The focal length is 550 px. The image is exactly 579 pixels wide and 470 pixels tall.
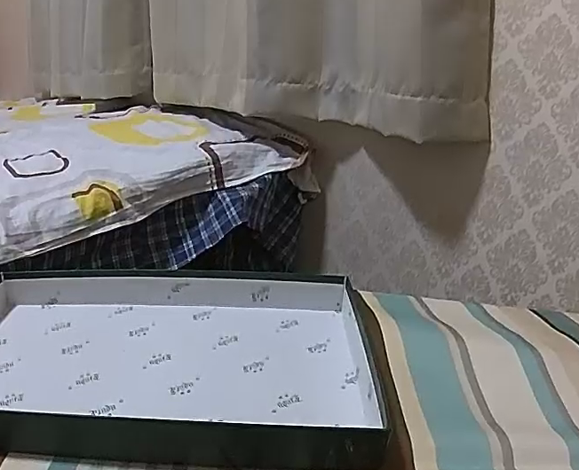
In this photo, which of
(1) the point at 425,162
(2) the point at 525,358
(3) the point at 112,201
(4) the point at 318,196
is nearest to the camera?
(2) the point at 525,358

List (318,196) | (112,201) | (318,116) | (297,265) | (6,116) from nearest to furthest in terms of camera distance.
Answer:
1. (112,201)
2. (318,116)
3. (318,196)
4. (297,265)
5. (6,116)

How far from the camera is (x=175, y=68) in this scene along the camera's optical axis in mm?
1256

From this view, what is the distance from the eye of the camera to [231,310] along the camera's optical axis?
1.565ft

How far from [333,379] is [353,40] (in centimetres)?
72.8

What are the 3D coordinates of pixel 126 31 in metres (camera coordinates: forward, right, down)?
(1.327, -0.402, -0.559)

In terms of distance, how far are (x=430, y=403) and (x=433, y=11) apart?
0.637m

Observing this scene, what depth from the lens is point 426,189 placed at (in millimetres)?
964

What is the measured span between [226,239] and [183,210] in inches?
3.76

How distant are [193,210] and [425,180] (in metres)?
0.421

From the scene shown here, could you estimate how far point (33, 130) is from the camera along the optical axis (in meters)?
1.159

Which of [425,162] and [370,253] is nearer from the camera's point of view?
[425,162]

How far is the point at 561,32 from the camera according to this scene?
0.735 metres

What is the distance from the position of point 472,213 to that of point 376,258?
0.785ft

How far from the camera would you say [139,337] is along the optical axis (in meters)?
0.428

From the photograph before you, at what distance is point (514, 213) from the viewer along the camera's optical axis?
85.9 centimetres

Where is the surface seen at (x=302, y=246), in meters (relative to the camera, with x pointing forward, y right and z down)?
(1.214, 0.028, 0.024)

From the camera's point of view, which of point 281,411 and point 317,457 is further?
point 281,411

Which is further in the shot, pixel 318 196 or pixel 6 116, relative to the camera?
pixel 6 116

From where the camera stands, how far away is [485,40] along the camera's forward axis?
81.1 centimetres

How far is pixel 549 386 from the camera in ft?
1.332

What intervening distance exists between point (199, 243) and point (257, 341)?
21.13 inches

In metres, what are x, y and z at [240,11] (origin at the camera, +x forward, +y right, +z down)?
(1.011, -0.084, -0.448)
